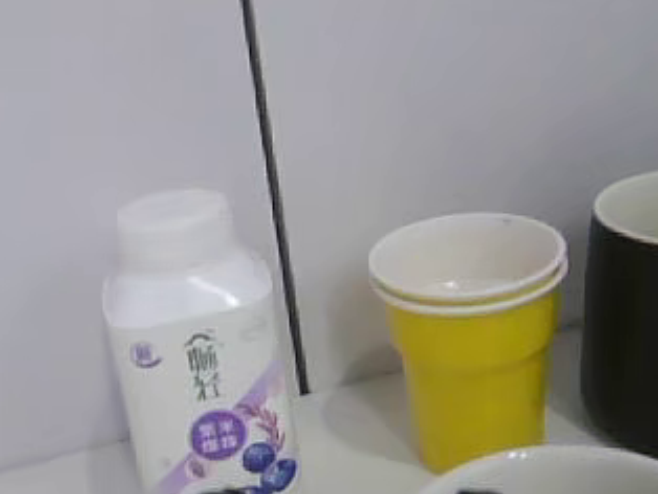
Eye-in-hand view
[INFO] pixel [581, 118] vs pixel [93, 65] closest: pixel [93, 65]
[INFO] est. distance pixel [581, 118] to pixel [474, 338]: 6.0 in
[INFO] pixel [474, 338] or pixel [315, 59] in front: pixel [474, 338]
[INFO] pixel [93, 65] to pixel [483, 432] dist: 7.8 in
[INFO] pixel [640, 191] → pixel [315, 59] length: 5.5 in
